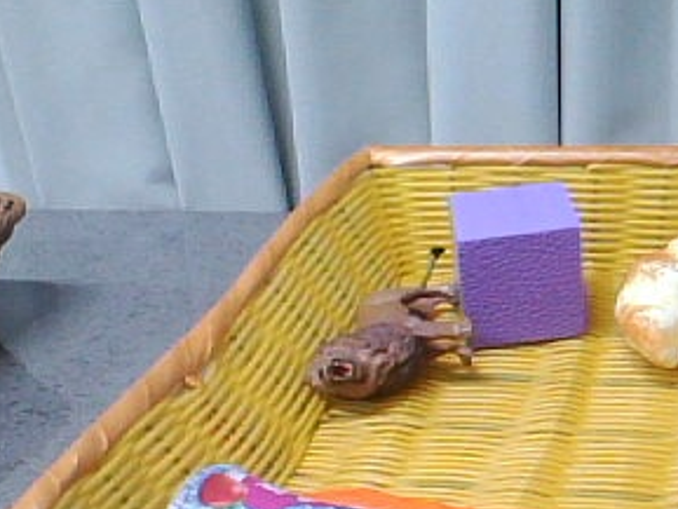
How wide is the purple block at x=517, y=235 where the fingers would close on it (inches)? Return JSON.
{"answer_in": 2.3}

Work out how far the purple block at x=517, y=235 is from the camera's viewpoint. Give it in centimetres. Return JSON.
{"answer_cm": 54.1}

